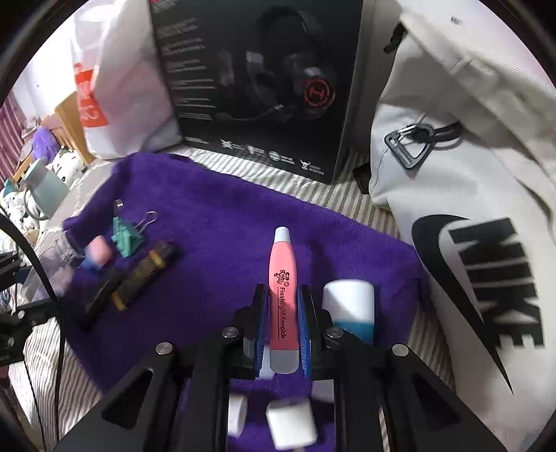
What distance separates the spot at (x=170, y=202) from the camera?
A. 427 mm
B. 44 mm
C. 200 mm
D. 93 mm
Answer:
C.
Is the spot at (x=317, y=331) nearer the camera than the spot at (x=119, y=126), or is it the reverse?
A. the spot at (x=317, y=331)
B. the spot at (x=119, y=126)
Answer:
A.
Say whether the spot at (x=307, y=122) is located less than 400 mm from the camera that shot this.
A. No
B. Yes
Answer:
B.
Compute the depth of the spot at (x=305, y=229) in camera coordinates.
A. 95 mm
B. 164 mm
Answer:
B.
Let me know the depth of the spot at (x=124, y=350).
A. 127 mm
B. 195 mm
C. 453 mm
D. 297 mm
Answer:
A.
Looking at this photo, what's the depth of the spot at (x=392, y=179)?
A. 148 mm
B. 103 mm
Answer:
A.
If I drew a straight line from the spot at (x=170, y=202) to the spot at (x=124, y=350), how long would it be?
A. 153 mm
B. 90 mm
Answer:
A.
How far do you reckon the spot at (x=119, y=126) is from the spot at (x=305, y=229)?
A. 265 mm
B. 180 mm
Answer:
A.
